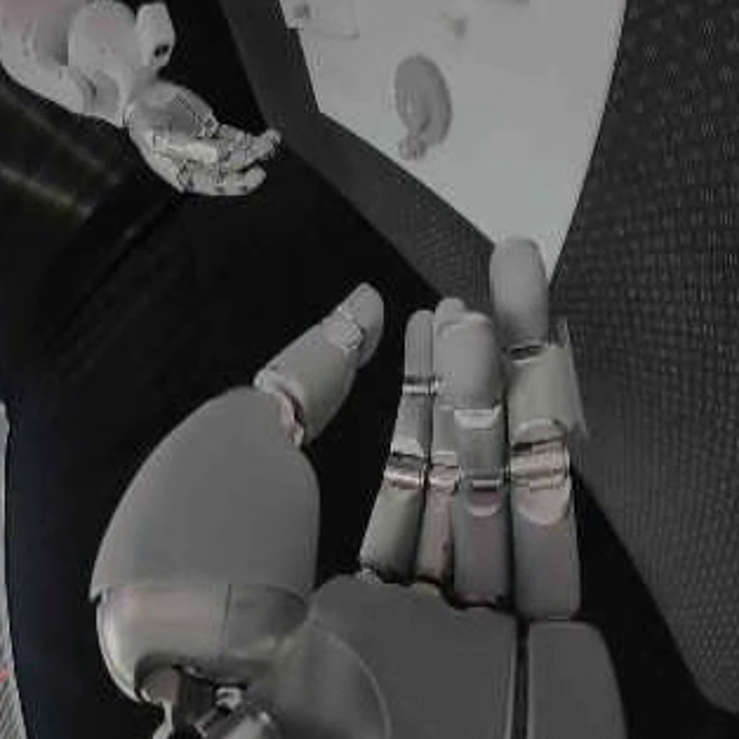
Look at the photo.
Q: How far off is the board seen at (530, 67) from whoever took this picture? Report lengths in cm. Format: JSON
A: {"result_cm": 14.6}
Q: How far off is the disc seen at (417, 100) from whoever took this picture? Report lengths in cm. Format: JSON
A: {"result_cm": 22.0}
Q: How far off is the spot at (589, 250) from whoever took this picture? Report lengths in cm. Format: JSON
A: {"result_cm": 18.5}
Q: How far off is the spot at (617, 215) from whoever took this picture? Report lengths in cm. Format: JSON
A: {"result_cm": 15.2}
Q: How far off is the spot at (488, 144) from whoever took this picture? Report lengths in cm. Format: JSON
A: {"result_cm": 20.9}
